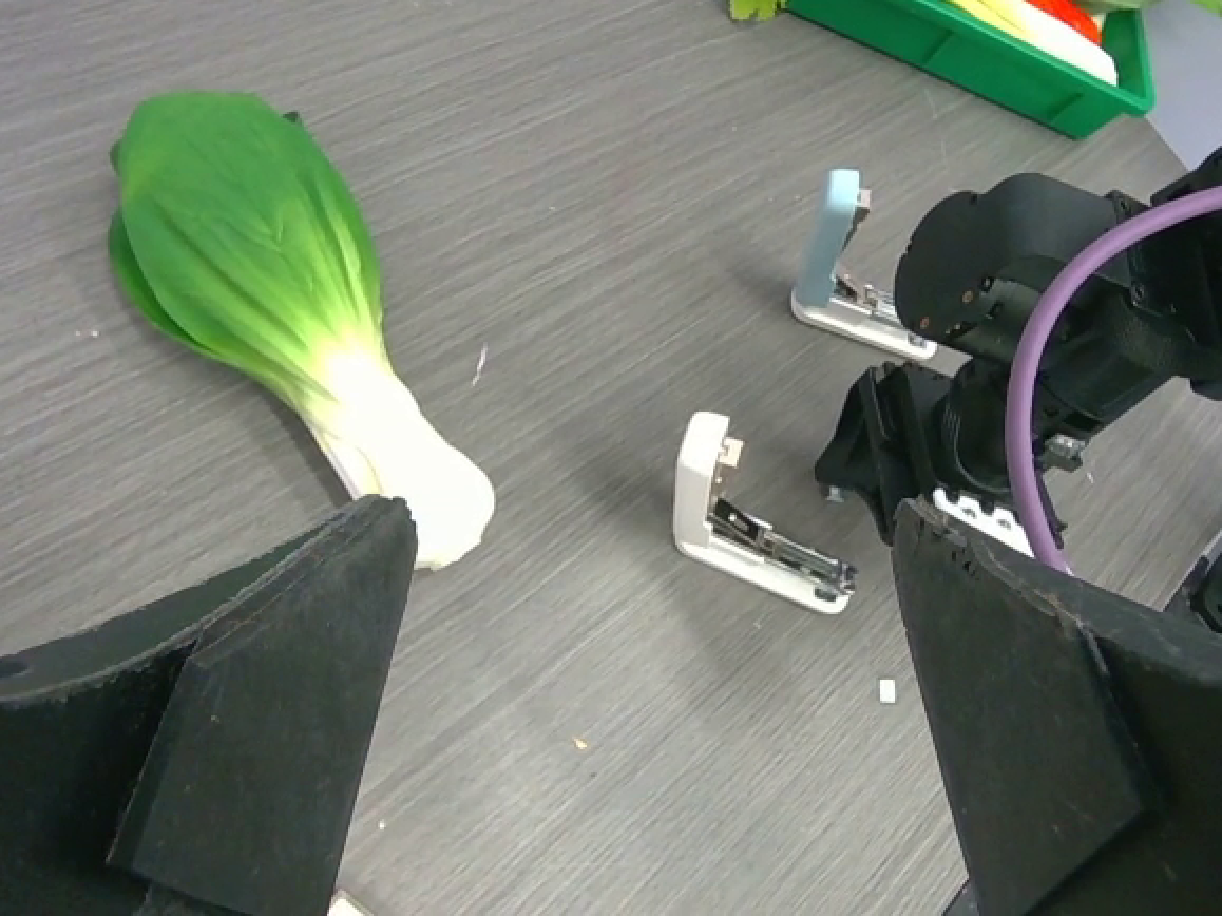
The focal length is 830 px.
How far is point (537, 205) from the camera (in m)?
0.488
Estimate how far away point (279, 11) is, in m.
0.471
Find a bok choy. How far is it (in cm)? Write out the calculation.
Position in the image: (241, 250)
Endpoints: (138, 108), (468, 549)
Size in the image = √((468 - 138)² + (549 - 108)²) = 551 px
True size ≈ 23.7 cm
Depth = focal length · true size / size in the image = 830 · 23.7 / 551 = 35.7 cm
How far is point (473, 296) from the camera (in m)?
0.452
